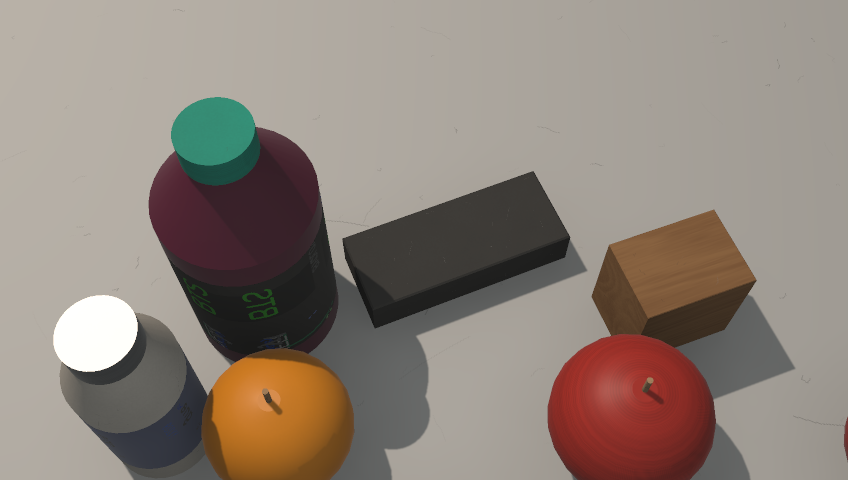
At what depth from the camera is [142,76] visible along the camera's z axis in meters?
0.541

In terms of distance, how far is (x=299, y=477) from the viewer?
0.388 meters

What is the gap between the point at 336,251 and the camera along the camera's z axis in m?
0.487

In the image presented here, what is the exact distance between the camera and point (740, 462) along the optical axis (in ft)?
1.423

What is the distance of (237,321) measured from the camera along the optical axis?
41.1cm

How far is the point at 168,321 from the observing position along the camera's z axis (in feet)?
1.535

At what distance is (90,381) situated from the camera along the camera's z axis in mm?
351

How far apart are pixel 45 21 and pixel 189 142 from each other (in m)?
0.270

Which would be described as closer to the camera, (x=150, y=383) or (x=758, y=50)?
(x=150, y=383)

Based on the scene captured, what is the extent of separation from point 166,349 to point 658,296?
0.670 ft

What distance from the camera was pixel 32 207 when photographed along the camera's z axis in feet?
1.639

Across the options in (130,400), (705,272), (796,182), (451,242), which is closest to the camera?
(130,400)

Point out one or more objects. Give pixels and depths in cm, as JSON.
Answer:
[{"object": "block", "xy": [673, 281], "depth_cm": 41.9}, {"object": "bottle", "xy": [131, 385], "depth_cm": 35.9}]

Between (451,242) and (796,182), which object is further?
(796,182)

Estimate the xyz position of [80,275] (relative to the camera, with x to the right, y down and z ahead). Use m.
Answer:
(-0.170, 0.018, 0.480)

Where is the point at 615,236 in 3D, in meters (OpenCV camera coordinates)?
(0.097, -0.002, 0.491)

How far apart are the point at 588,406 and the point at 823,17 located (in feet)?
1.017
